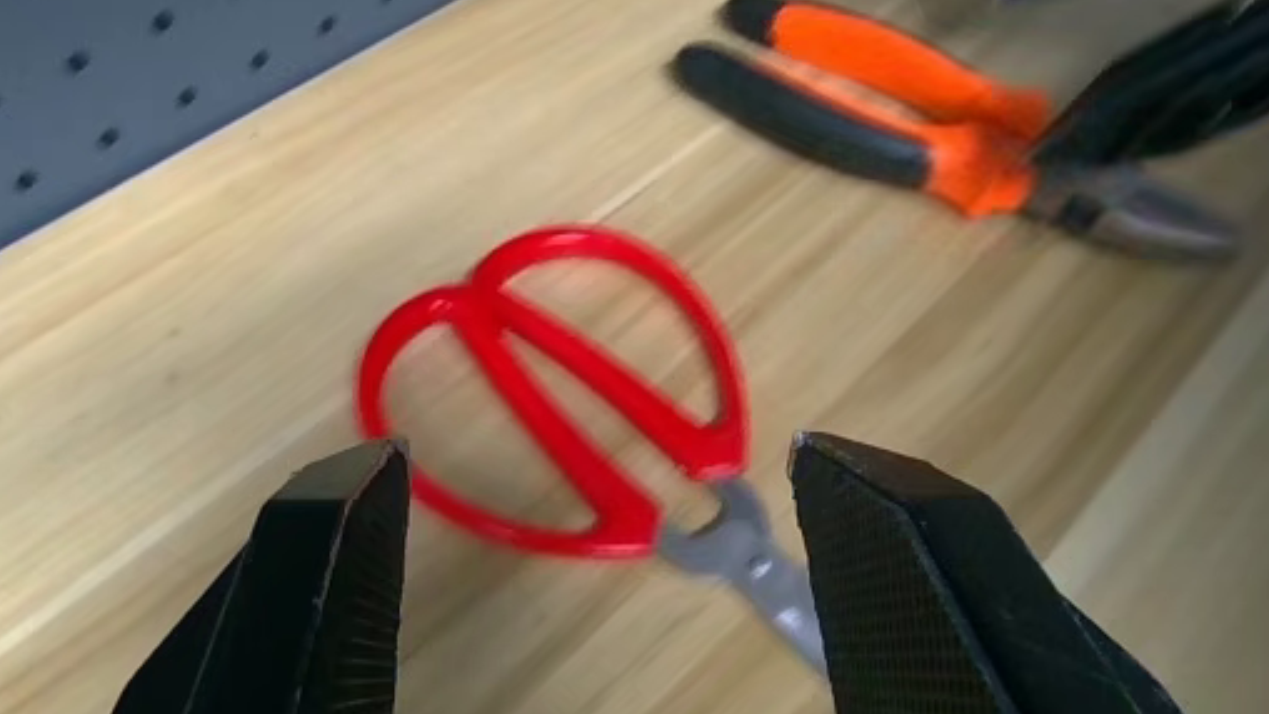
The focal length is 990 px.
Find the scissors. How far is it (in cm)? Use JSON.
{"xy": [730, 552], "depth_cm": 21.3}
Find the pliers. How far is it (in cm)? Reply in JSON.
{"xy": [965, 136], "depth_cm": 26.8}
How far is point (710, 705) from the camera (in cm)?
19.7
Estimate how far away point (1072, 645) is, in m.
0.065
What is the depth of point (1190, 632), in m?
0.207
